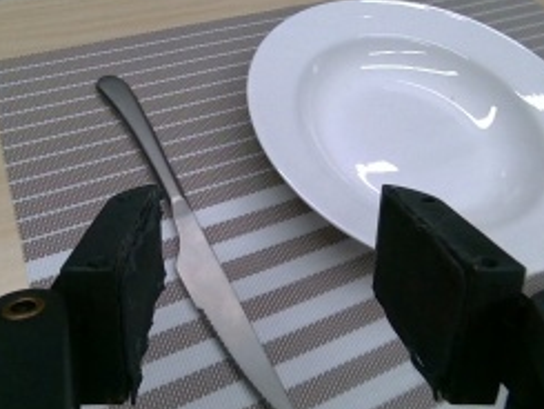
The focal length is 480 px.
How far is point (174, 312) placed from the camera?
22.7 cm

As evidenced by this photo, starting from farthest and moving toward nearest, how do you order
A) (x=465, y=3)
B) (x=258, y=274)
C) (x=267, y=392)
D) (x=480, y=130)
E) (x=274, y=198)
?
1. (x=465, y=3)
2. (x=480, y=130)
3. (x=274, y=198)
4. (x=258, y=274)
5. (x=267, y=392)

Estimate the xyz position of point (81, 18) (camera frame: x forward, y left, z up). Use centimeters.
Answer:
(33.0, 13.6, 13.2)

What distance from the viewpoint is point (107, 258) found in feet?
0.238

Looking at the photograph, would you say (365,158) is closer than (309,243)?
No

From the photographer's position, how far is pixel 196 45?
0.334 metres

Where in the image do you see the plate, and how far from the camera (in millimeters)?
[427,118], 320 millimeters

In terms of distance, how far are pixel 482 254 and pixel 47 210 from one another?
22.4 cm

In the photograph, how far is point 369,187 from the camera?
0.279 m

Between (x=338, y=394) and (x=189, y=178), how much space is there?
0.135 m

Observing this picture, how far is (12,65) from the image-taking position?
294mm

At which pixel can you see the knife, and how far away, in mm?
(198, 256), 242 mm

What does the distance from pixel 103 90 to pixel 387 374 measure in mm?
223

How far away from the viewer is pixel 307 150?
0.858 feet

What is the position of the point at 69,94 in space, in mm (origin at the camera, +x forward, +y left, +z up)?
(289, 126, 68)

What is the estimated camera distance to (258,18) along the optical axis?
1.189 feet

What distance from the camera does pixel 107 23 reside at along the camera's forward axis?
33.3 centimetres

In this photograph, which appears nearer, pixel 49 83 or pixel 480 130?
pixel 49 83
